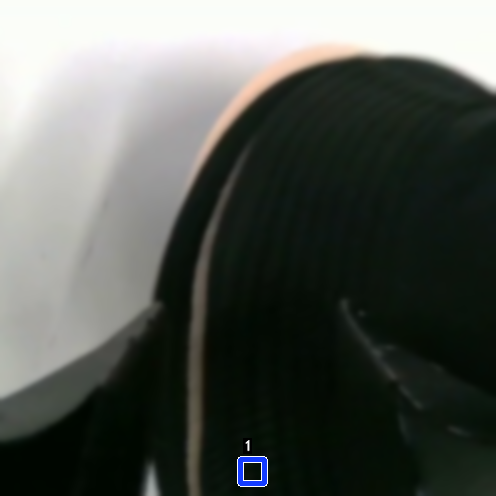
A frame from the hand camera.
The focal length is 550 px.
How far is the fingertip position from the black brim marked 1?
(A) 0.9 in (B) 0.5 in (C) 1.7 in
C
